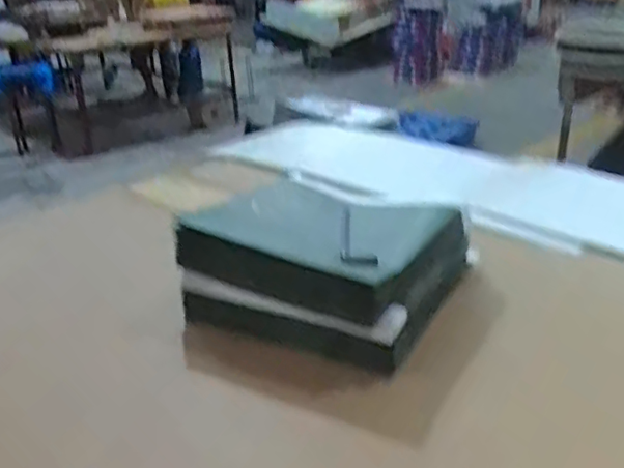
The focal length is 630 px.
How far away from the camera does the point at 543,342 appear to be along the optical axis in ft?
2.73

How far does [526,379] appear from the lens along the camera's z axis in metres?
0.76

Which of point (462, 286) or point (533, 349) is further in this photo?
point (462, 286)

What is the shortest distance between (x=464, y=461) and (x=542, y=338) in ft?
0.85

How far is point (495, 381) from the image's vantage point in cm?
76.4

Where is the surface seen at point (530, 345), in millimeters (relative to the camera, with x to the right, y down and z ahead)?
(284, 145, 826)

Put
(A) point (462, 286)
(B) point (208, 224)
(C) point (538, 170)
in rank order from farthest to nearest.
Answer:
(C) point (538, 170), (A) point (462, 286), (B) point (208, 224)

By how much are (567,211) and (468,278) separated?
1.523 ft

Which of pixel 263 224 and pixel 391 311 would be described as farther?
pixel 263 224

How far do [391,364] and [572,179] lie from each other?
31.59 inches

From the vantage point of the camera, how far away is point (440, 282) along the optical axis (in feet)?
3.00

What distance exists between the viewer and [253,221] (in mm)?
942

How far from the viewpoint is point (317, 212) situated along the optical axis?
985 millimetres

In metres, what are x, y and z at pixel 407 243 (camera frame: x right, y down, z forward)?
(0.140, 0.014, 0.924)

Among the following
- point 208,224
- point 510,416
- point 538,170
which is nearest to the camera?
point 510,416

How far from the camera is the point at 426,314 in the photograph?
34.57 inches

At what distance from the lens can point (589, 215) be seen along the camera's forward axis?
1.33 m

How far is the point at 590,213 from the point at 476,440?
32.10 inches

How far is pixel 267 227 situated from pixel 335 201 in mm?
137

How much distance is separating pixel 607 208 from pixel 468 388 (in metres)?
0.74

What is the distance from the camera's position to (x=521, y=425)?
695 mm

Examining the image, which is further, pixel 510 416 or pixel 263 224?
pixel 263 224

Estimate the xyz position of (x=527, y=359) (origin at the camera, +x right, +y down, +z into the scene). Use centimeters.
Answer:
(27.0, 15.8, 79.6)
